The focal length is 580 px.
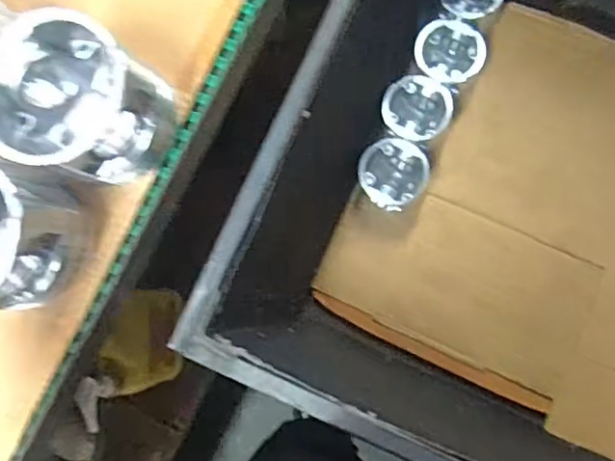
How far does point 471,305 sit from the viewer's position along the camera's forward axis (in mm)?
1058

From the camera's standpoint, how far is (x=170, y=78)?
1.706ft

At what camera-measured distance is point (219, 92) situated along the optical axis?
1.735 feet

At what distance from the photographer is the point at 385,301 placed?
1.085 metres

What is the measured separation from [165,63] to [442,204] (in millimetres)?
669

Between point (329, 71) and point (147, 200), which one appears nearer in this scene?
point (147, 200)

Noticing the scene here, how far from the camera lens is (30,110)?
0.476 meters

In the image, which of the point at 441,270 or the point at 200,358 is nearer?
the point at 200,358

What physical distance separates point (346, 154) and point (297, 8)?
0.278m

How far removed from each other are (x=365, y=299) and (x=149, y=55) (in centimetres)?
68.4

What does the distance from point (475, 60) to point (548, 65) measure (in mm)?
227

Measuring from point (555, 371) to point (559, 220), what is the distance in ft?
1.016

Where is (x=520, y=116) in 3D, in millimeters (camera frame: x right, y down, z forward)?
(447, -240, 1175)

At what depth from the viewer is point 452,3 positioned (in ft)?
3.436

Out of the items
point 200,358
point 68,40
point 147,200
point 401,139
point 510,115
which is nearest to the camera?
point 68,40

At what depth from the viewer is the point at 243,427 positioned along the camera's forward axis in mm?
1361

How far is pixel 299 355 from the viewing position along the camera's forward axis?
3.571 ft

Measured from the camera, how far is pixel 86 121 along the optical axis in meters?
0.435

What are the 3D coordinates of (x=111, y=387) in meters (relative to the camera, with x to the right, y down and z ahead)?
(-0.244, 0.196, 0.787)

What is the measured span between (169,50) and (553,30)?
880 mm

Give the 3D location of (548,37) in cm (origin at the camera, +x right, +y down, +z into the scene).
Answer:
(48.6, -38.9, 110.9)

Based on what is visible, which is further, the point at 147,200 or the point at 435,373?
the point at 435,373

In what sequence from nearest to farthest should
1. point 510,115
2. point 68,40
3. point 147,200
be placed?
point 68,40, point 147,200, point 510,115
